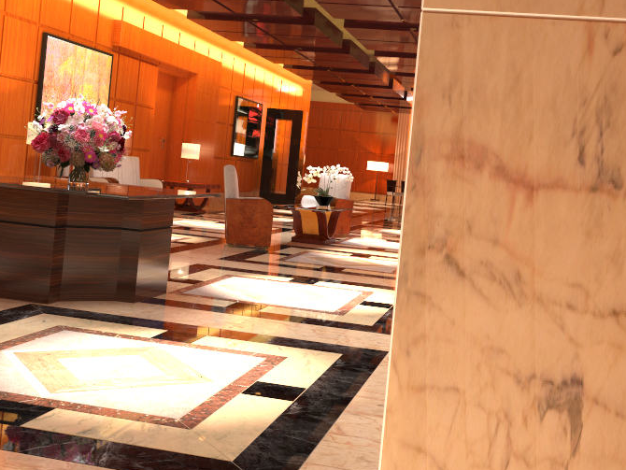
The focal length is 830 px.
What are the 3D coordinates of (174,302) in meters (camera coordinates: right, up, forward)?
(-0.96, -0.46, 5.85)

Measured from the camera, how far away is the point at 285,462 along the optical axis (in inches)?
115

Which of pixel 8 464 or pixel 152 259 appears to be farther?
pixel 152 259

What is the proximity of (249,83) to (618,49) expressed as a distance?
66.3ft

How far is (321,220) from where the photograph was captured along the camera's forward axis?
11.2 meters

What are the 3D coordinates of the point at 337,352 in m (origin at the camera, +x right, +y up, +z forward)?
(0.14, -0.65, 4.69)

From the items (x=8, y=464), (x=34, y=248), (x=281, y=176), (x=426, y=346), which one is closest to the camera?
(x=426, y=346)

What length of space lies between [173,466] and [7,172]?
31.0 feet

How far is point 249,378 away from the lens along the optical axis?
398 centimetres

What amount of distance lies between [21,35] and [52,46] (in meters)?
0.69

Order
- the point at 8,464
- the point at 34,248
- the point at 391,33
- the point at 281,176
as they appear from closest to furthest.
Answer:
the point at 8,464
the point at 34,248
the point at 391,33
the point at 281,176

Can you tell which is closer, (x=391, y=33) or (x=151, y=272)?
(x=151, y=272)

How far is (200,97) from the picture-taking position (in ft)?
56.4

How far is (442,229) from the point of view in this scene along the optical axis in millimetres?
879

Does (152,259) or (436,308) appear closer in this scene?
(436,308)

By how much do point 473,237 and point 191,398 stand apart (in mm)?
2876

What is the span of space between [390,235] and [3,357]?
10.6 metres

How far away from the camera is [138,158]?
570 inches

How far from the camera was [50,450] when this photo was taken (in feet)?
9.36

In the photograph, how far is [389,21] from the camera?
41.1ft

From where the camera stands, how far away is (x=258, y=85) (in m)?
21.3

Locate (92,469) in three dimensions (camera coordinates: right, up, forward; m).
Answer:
(-0.69, -0.74, 2.72)

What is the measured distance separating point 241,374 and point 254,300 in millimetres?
2181
